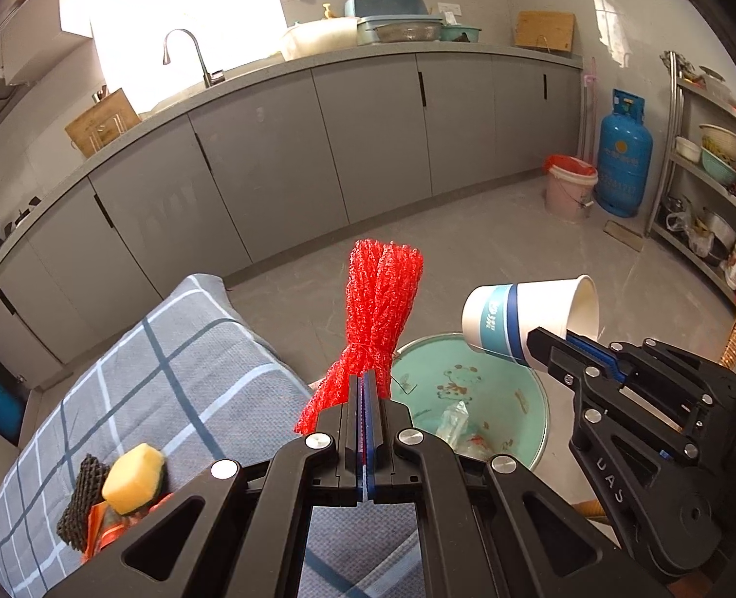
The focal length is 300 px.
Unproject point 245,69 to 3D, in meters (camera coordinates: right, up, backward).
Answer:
(-0.571, 1.105, -1.040)

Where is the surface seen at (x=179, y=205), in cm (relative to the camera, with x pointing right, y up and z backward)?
(-64.8, 33.0, -85.9)

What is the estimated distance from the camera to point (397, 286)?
0.142 meters

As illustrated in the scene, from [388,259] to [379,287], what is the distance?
15mm

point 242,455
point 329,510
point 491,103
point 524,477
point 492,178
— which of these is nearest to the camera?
point 524,477

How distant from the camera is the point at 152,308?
1033 millimetres

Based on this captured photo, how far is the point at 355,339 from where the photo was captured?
137mm

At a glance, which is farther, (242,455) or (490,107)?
(490,107)

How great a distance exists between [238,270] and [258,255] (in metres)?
0.101

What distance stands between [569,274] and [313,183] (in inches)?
39.40

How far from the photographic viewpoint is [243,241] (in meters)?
1.056

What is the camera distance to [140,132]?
635mm

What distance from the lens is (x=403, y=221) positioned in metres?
1.296

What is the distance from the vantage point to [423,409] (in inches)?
19.06

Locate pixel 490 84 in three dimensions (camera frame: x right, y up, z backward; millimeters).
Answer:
(546, 940, -993)

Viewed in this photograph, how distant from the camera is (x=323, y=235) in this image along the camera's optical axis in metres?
1.198

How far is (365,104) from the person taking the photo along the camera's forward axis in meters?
0.905

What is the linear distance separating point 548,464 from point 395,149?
3.764 feet

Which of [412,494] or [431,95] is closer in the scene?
[412,494]

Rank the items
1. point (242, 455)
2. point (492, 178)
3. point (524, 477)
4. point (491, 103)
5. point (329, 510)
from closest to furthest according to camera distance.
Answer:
point (524, 477)
point (329, 510)
point (242, 455)
point (491, 103)
point (492, 178)

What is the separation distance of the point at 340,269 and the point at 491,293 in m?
0.974

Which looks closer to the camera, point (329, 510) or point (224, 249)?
point (329, 510)

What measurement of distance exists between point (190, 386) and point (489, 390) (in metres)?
0.394
